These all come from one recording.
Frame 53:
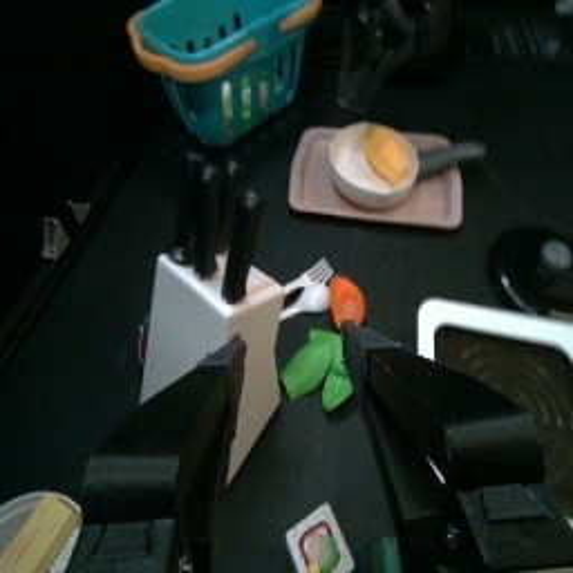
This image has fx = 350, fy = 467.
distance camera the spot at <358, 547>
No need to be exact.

About 29 cm.

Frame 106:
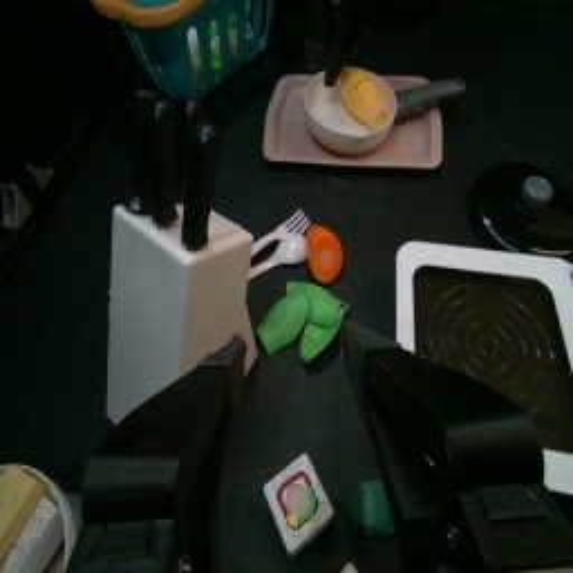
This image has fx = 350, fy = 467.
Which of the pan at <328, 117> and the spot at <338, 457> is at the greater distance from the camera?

The pan at <328, 117>.

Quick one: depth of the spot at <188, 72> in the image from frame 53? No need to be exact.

About 47 cm.

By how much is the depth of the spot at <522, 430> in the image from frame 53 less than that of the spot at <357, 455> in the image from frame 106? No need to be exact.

23 cm.

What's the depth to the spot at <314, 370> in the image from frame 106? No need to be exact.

About 34 cm.

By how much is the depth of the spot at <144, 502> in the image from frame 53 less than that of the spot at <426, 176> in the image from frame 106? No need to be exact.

37 cm.

